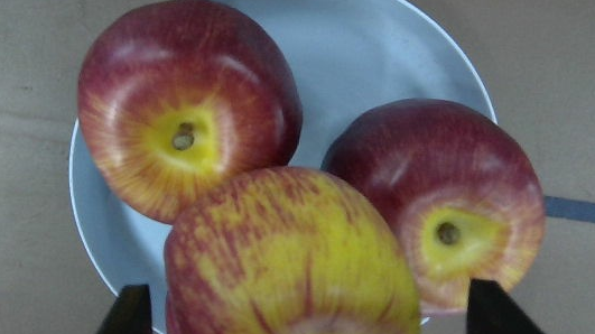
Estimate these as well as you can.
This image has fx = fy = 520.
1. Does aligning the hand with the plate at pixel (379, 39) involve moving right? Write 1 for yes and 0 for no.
1
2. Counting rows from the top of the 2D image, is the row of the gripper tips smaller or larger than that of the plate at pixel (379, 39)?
Larger
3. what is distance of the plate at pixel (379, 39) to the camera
214 mm
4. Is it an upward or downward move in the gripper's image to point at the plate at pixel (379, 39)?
Up
